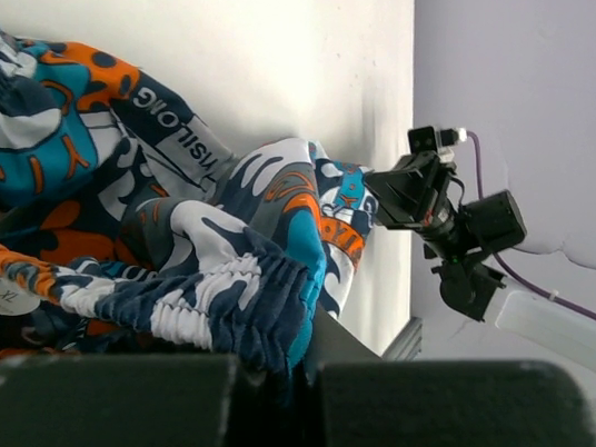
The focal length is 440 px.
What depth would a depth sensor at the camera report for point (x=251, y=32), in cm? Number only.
38.5
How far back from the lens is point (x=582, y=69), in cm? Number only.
72.2
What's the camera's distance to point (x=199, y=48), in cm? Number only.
33.1
